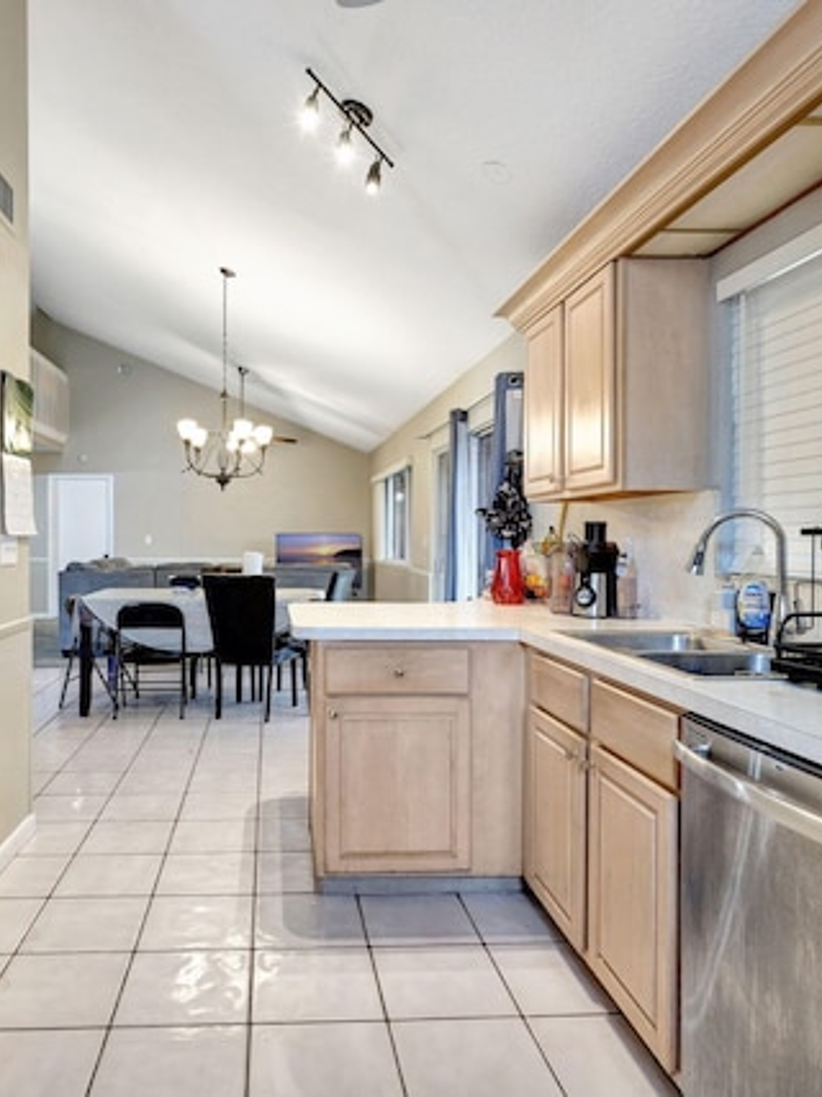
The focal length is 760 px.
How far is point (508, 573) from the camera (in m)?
3.10
